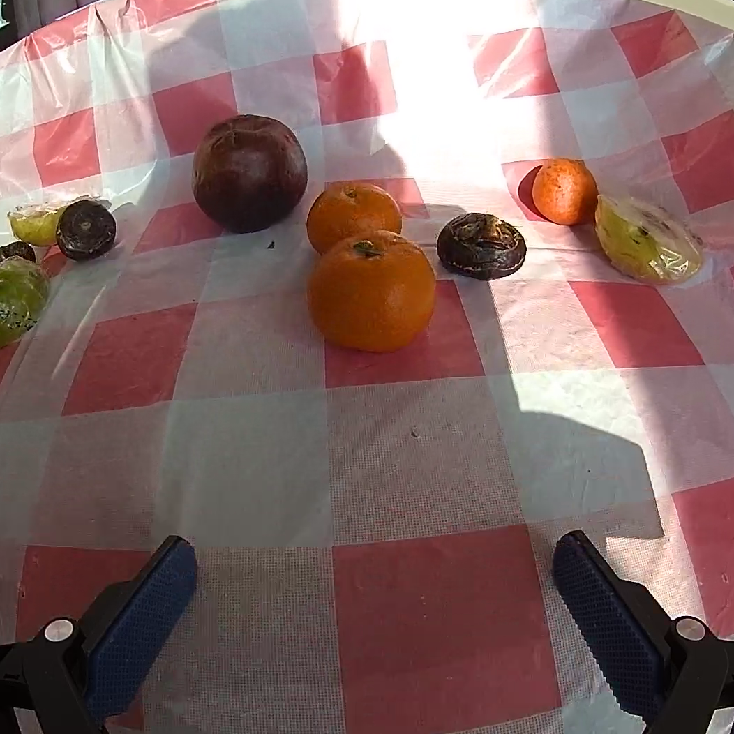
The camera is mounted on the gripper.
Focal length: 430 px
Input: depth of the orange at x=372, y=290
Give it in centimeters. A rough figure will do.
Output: Roughly 13 centimeters
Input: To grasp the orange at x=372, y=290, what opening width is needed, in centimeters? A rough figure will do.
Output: Roughly 4 centimeters
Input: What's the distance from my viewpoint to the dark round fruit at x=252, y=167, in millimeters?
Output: Roughly 173 millimeters
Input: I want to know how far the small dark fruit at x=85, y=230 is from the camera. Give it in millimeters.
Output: Roughly 193 millimeters
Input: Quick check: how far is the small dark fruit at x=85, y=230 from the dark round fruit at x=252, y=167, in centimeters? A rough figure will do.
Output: Roughly 11 centimeters
